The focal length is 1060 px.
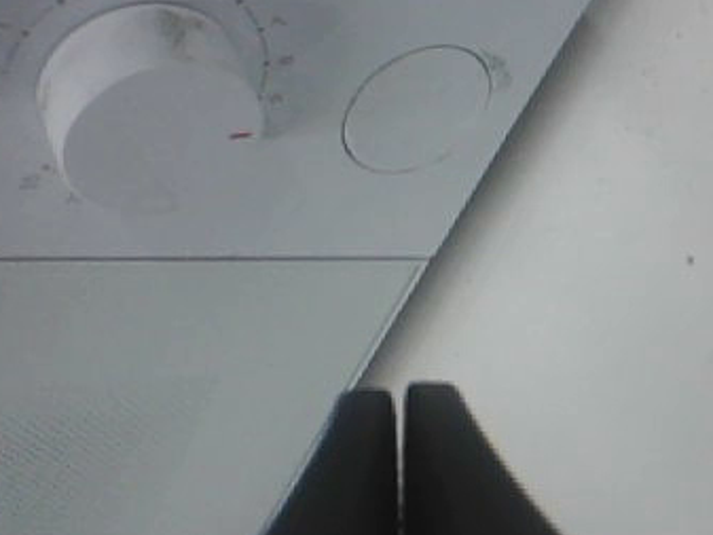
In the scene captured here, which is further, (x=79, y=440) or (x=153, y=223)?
(x=79, y=440)

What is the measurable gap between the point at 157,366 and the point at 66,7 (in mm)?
104

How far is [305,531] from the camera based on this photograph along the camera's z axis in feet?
0.285

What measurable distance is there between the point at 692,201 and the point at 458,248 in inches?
2.97

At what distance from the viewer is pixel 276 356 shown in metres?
0.266

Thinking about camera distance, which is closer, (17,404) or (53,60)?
(53,60)

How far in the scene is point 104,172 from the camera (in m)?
0.181

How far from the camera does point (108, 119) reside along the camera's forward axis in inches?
6.81

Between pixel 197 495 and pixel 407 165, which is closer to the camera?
pixel 407 165

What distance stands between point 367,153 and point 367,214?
1.9 centimetres

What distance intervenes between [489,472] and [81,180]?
10.5cm

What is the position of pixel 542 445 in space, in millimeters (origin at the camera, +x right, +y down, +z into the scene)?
(43, 41, 247)

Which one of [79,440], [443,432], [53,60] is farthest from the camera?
[79,440]

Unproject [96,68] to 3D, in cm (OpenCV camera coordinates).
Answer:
(-4.2, -3.2, 17.0)

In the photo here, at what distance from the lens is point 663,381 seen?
0.219 m

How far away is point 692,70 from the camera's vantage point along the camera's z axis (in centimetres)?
21.7

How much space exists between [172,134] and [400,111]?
5.4 centimetres

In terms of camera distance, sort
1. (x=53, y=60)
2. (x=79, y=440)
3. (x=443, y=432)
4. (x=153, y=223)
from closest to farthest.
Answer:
(x=443, y=432), (x=53, y=60), (x=153, y=223), (x=79, y=440)

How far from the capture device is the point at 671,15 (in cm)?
22.3

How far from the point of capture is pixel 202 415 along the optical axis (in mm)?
273

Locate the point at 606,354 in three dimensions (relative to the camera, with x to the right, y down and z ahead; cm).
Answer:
(5.4, 1.9, 23.2)

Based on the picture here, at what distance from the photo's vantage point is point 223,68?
0.175m

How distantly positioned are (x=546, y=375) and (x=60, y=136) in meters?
0.127
